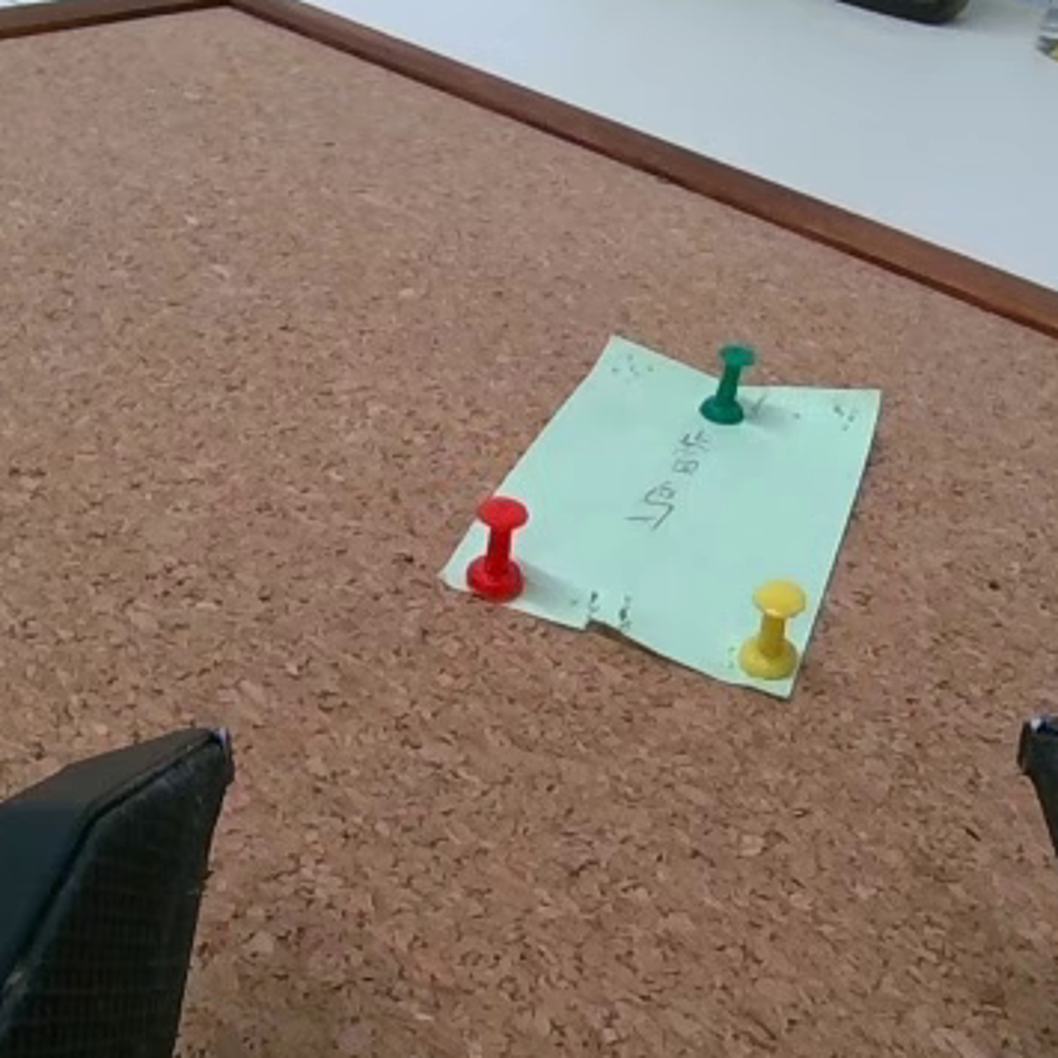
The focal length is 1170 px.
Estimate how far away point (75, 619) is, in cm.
15.0
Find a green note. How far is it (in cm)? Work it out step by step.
Location: (682, 509)
Edges: (524, 451), (840, 548)
Apparent size = √((840 - 524)² + (548 - 451)²) = 331 px
Physical size ≈ 5.1 cm
Distance = focal length · physical size / apparent size = 1170 · 5.1 / 331 = 18.0 cm
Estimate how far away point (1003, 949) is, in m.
0.127
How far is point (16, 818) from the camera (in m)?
0.077
